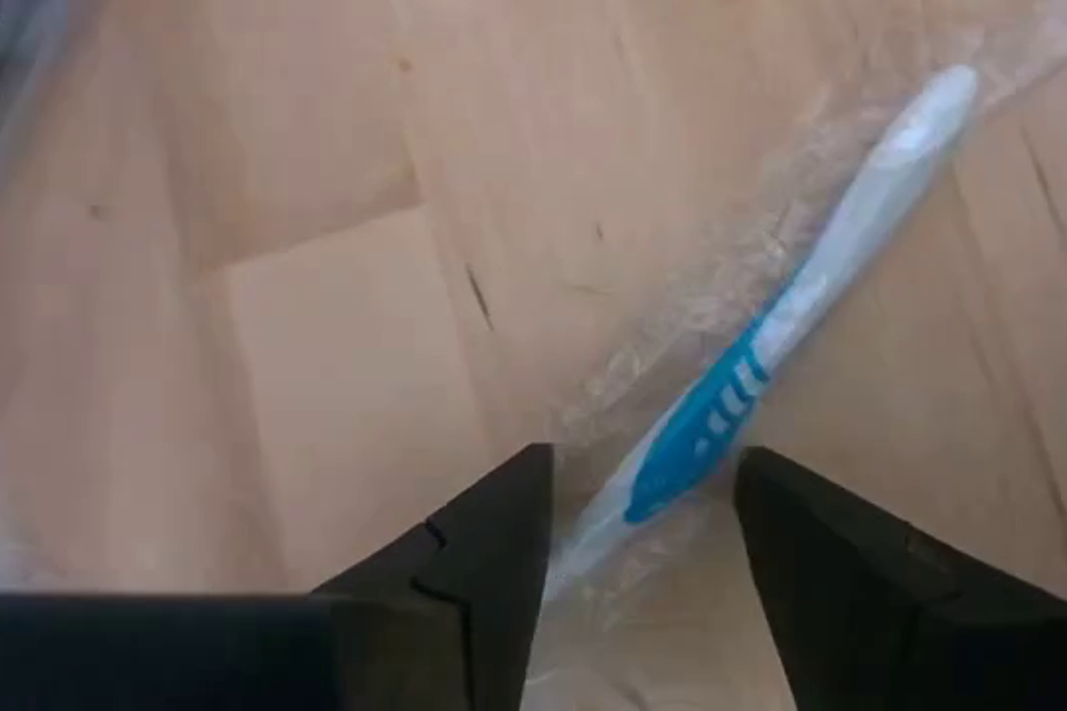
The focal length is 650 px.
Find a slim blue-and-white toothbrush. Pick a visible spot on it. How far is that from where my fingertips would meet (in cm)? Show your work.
Where the fingertips would meet: pixel (660, 469), depth: about 10.9 cm
Slim blue-and-white toothbrush: pixel (672, 461), depth: about 10.2 cm
Forward = object depth - fingertip depth = 10.2 - 10.9 = -0.7 cm
Right of the fingertips: about 0.1 cm
Down from the fingertips: about -0.2 cm
Straight-line distance = sqrt(forward^2 + right^2 + down^2) = sqrt((-0.7)^2 + 0.1^2 + (-0.2)^2) = 0.7 cm
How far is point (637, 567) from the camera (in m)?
0.111
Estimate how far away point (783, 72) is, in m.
0.114
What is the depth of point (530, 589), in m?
0.086
